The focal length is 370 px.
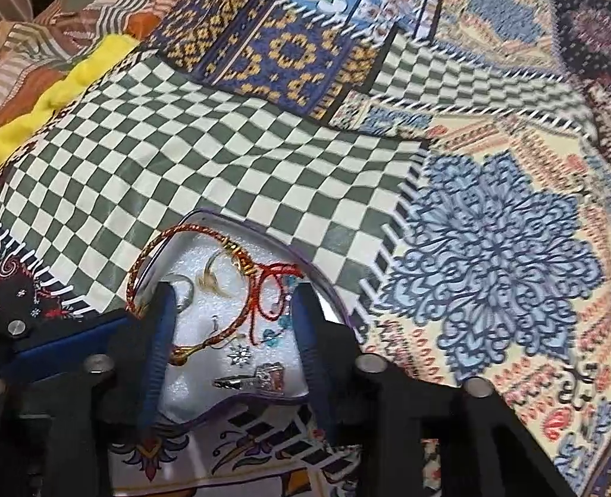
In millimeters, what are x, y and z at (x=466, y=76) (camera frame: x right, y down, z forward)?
(161, -154, 300)

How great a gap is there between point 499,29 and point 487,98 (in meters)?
0.191

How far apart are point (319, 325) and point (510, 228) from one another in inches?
5.74

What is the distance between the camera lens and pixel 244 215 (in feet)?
0.658

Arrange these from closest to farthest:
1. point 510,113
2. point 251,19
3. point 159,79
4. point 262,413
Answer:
point 262,413 → point 510,113 → point 159,79 → point 251,19

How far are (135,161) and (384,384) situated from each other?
19.6 cm

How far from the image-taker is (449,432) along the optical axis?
0.249ft

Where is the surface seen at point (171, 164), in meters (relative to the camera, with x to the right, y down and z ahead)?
(-0.083, -0.052, 0.214)

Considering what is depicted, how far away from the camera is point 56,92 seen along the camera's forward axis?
12.23 inches

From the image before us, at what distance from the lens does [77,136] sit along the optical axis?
0.214m

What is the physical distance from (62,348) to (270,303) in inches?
3.53

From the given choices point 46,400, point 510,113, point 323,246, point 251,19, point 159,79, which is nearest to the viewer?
point 46,400

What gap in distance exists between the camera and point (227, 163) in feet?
0.725

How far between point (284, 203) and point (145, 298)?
0.294 ft

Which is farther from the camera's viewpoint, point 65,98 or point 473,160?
point 65,98

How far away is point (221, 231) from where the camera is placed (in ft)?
0.557

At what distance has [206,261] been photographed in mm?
171

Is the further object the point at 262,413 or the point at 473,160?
the point at 473,160

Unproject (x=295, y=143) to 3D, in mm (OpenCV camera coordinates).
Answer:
(-6, -71, 243)

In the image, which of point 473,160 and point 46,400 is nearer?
point 46,400

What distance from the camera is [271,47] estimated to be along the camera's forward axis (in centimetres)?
29.1

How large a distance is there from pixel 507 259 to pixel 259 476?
0.162 metres

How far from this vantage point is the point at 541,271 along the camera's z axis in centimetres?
17.1
